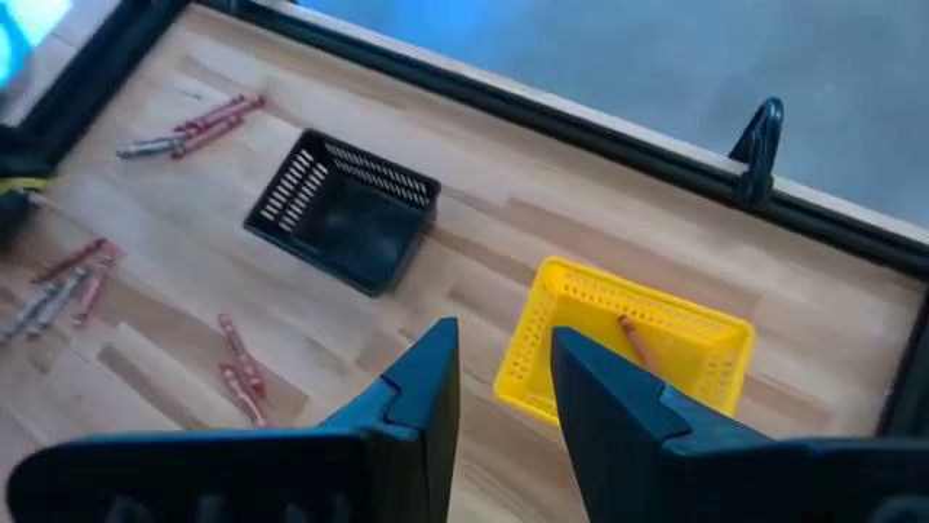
If someone accidentally deleted half the image and the part of the yellow bin at (698, 340) survived, which half went, right or left?
a: left
b: right
a

Looking at a transparency of this image from the side where it reads correctly, is the yellow bin at (698, 340) to the left or right?
a: right
b: left
a

